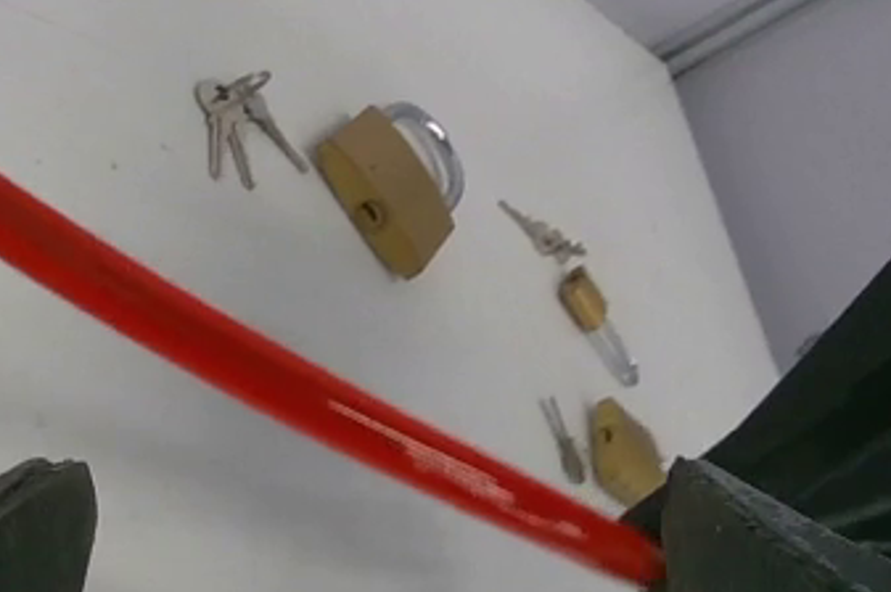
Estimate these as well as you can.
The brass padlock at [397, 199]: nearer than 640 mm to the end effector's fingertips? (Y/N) Y
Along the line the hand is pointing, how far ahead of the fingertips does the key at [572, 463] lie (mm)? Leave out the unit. 196
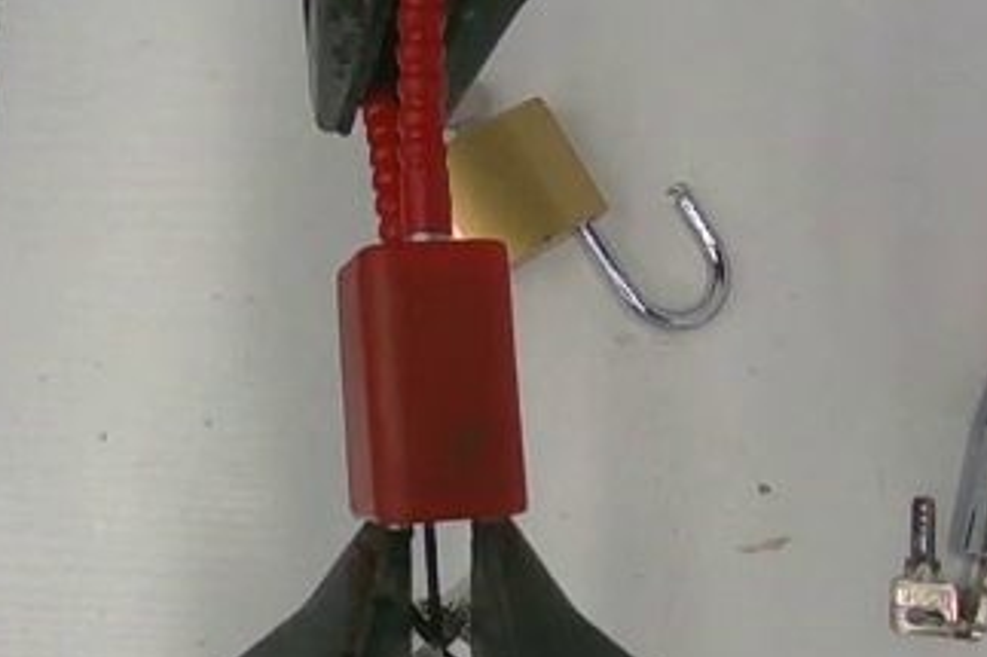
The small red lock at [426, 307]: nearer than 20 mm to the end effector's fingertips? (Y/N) N
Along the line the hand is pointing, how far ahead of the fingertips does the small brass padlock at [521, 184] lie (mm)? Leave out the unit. 180
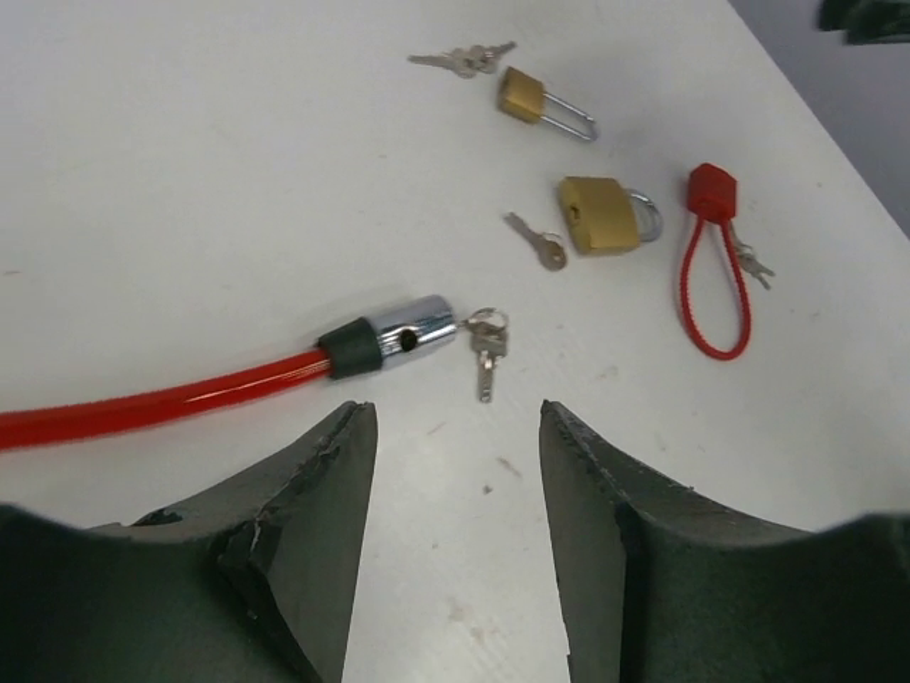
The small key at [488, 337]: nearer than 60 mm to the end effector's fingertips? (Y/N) N
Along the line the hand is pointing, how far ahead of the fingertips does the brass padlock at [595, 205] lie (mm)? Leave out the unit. 192
